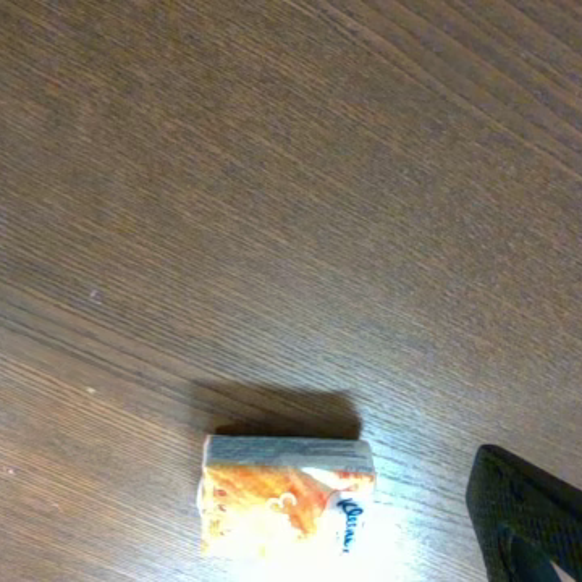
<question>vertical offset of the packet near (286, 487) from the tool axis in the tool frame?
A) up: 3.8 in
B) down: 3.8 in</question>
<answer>B</answer>
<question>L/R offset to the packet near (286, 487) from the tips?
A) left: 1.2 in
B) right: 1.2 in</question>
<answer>B</answer>
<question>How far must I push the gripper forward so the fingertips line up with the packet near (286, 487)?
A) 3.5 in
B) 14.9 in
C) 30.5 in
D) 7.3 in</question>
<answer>A</answer>
